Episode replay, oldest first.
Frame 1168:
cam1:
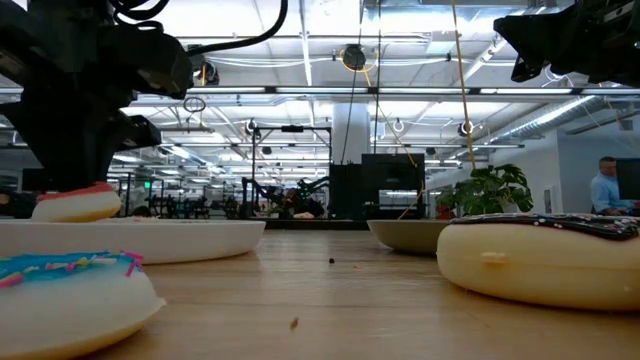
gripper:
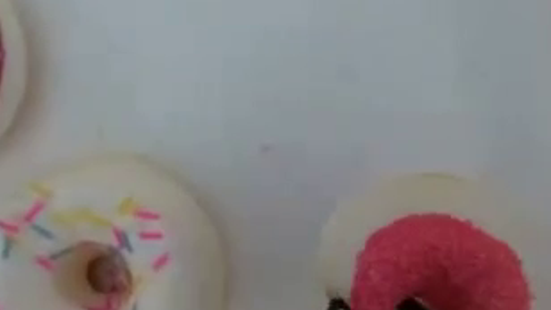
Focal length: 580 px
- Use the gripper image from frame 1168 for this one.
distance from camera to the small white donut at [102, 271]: 4.7 inches.
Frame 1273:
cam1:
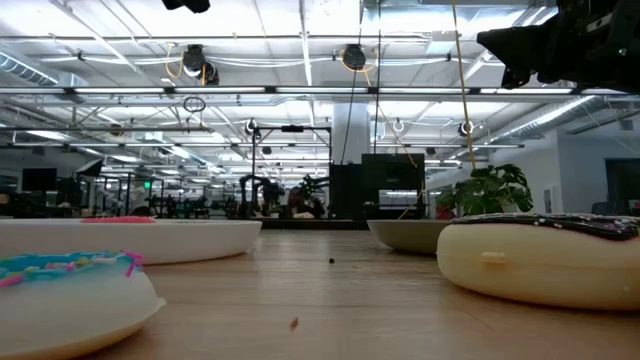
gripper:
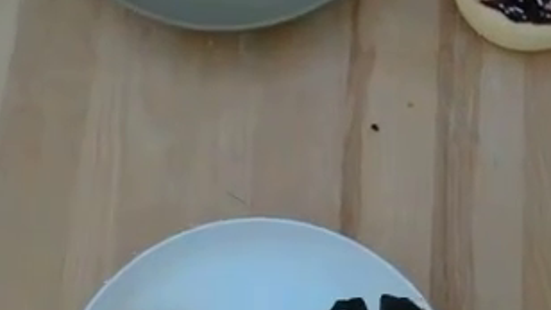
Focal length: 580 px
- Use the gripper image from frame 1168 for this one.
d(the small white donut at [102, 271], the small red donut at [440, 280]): 2.7 inches.
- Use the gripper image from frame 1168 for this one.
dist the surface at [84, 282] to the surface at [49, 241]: 0.4 inches.
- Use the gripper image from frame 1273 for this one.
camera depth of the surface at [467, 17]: 12.1 inches.
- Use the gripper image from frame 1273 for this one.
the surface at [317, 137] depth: 12.1 inches.
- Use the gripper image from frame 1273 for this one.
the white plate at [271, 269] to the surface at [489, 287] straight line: 4.3 inches.
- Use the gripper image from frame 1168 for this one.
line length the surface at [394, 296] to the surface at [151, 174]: 2.2 inches.
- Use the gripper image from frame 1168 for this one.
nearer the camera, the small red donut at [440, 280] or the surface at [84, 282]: The small red donut at [440, 280].
